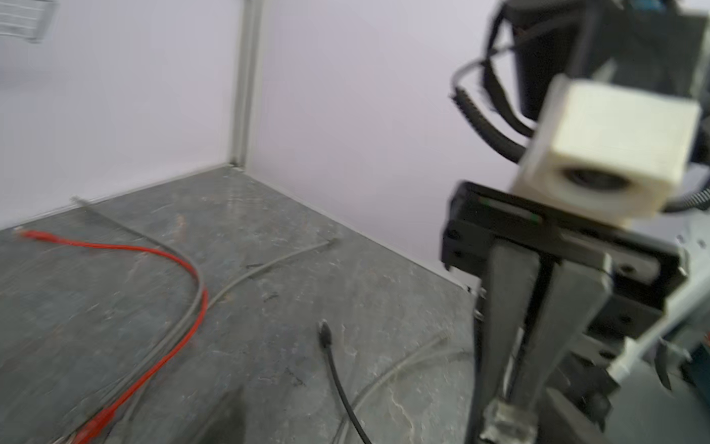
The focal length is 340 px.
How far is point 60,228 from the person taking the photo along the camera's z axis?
0.542m

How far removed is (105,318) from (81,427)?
0.138 m

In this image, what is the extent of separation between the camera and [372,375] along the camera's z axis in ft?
1.508

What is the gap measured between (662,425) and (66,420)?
0.778 meters

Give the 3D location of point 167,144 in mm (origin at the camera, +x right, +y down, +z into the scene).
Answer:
(-376, -148, 727)

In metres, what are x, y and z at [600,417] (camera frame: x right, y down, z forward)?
(0.260, 0.193, 0.342)

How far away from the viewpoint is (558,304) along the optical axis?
12.8 centimetres

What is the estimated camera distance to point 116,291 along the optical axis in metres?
0.475

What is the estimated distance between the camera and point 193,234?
610 mm

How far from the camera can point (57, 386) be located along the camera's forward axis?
36.6 cm

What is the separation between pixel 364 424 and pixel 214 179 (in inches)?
22.81

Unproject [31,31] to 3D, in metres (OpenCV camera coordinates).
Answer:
(-0.325, -0.181, 0.372)

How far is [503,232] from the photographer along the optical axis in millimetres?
147

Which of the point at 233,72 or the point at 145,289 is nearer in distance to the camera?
the point at 145,289

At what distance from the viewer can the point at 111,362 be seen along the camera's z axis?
1.303 ft

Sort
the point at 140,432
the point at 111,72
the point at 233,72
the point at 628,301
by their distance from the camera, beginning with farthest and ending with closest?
the point at 233,72
the point at 111,72
the point at 140,432
the point at 628,301

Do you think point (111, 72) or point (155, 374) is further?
point (111, 72)

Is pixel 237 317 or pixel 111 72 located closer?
pixel 237 317

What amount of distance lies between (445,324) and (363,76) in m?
0.488

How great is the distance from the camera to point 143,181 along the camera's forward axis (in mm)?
697

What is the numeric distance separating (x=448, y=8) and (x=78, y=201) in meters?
0.691

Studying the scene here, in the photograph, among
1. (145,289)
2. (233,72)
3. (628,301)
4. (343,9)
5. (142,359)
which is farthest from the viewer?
(233,72)

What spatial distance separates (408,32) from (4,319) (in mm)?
699
